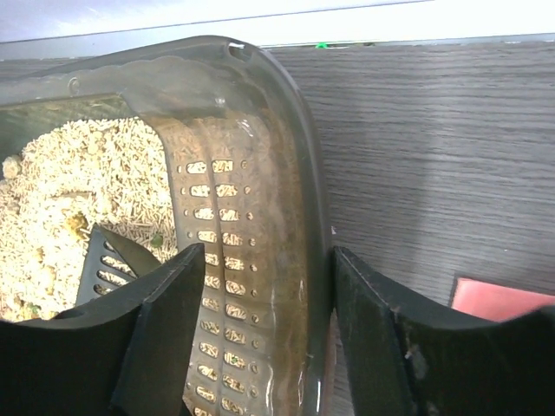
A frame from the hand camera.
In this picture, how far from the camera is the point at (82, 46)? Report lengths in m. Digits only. 0.295
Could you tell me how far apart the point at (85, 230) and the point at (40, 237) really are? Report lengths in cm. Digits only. 6.0
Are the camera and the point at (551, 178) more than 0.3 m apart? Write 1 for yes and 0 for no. 0
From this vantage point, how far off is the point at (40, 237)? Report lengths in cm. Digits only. 27.3
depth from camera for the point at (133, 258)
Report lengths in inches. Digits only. 8.7
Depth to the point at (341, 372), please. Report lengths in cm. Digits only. 19.5
